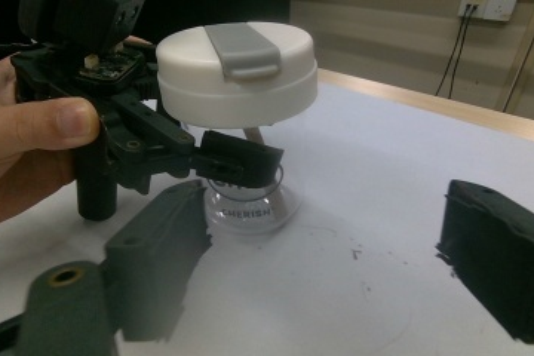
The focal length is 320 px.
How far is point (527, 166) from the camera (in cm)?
26.9
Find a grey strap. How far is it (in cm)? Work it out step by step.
Location: (244, 49)
Endpoints: (217, 54), (276, 46)
Span in pixels = sqrt((276 - 217)**2 + (54 - 46)**2) = 60 px
Physical span ~ 2.5 cm
Distance from the camera = focal length * physical span / span in pixels = 320 * 2.5 / 60 = 13.3 cm
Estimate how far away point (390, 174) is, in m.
0.260
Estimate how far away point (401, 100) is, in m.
0.431
